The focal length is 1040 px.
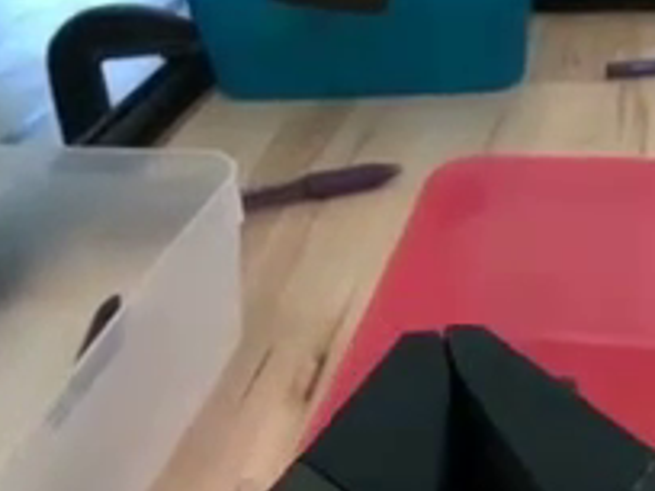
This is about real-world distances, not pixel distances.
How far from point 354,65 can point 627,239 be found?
0.250 metres

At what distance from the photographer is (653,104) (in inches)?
20.00

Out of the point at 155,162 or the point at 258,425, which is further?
the point at 155,162

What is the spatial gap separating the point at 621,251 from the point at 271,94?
0.280 m

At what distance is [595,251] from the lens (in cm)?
34.0

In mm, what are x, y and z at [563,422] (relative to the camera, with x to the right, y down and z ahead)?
(18, 14, 82)

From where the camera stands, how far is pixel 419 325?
308mm

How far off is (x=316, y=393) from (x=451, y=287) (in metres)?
0.058

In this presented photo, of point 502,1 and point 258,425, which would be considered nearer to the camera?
point 258,425

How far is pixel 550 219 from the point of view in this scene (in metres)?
0.340

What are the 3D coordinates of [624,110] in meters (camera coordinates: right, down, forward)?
(0.147, -0.067, 0.509)

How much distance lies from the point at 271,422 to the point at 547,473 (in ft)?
0.901

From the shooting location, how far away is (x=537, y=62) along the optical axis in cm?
56.9

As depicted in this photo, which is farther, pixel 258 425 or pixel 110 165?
pixel 110 165

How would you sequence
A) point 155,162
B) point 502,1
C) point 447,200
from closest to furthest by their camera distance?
point 447,200 → point 155,162 → point 502,1

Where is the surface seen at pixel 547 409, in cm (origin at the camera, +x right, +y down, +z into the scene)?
(1.8, 1.3, 8.5)

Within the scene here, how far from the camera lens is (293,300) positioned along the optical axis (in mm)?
402

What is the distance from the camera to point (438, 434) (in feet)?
0.262

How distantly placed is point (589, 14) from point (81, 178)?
35.9 cm

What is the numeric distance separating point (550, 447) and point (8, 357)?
0.336 m

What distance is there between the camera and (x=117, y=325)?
0.287 metres

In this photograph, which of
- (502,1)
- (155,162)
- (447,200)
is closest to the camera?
(447,200)

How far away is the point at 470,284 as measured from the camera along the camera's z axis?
0.350 meters
